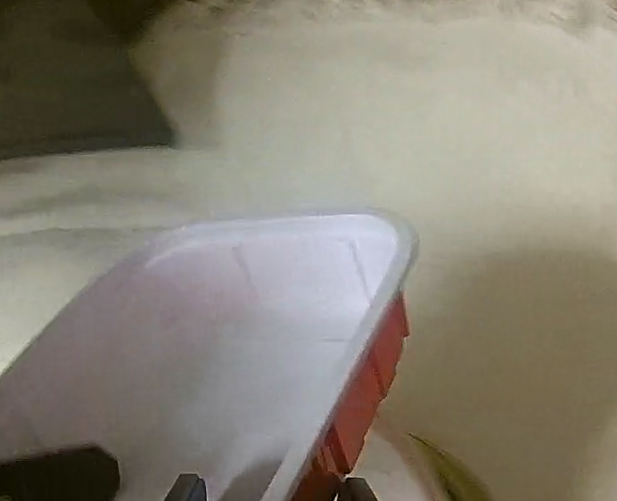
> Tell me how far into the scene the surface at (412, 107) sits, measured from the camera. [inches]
17.3 inches
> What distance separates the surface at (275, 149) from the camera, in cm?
47.9 centimeters
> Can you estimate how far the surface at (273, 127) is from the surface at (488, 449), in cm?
26.6 centimeters
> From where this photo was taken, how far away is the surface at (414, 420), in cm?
38.4 centimeters
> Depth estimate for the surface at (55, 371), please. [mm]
168 millimeters
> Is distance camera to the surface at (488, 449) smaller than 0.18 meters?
no
